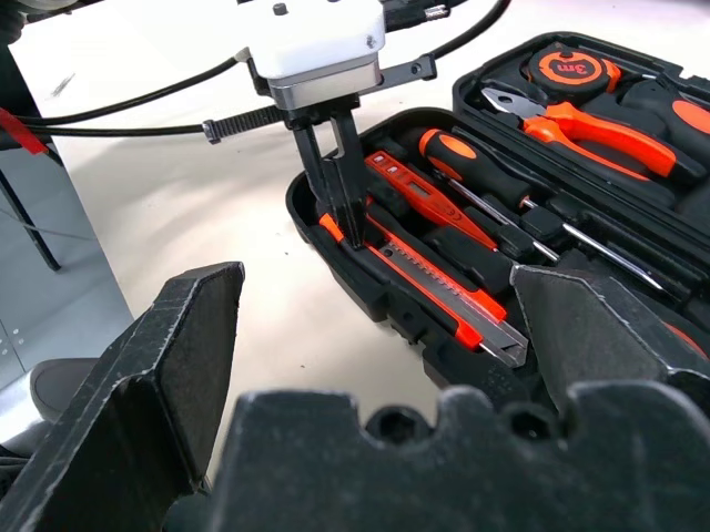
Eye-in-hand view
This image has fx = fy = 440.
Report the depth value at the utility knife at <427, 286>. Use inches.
9.0 inches
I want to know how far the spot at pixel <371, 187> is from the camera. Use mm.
272 millimetres
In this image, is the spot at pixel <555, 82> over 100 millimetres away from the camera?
yes
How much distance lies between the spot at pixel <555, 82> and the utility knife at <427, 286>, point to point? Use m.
0.192 metres
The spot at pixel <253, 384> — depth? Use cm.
22.6 centimetres
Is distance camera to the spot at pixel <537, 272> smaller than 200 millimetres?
yes
